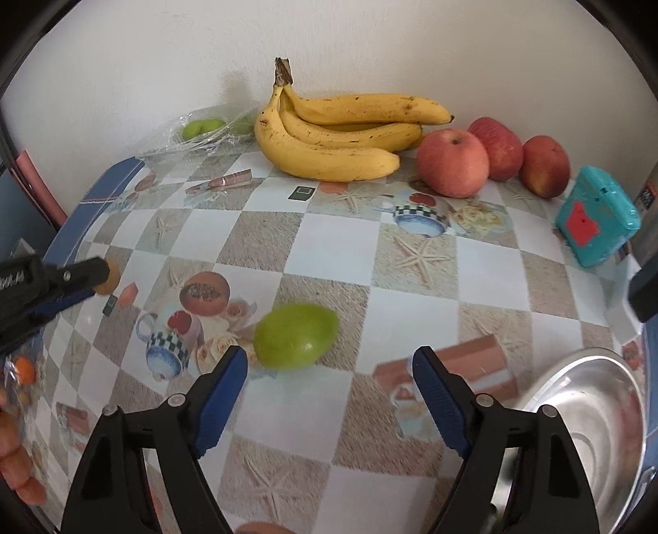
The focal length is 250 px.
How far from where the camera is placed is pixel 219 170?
0.291 metres

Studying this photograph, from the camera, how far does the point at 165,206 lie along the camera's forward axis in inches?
10.35

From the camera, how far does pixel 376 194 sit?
0.748ft

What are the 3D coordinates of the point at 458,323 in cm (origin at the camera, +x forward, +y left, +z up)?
(15.7, -9.1, -2.9)

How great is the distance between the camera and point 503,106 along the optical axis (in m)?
0.212

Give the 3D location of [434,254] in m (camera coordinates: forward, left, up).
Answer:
(0.186, -0.084, 0.022)

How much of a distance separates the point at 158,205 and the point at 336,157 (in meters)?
0.238

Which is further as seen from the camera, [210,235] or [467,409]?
[210,235]

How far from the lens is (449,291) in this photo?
0.169 metres

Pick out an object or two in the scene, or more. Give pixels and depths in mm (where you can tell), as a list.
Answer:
- teal box (596, 218)
- orange fruit (25, 370)
- green mango (295, 335): 134 mm
- steel bowl (584, 411)

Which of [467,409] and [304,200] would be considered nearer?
[467,409]

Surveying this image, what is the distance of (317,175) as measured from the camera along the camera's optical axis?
0.234 m

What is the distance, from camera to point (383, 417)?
0.134m

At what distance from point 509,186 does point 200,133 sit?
44.9 cm

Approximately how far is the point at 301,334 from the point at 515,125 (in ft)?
1.254

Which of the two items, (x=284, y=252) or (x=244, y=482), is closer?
(x=244, y=482)

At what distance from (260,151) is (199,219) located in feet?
0.447

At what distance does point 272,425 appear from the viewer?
13.8 centimetres
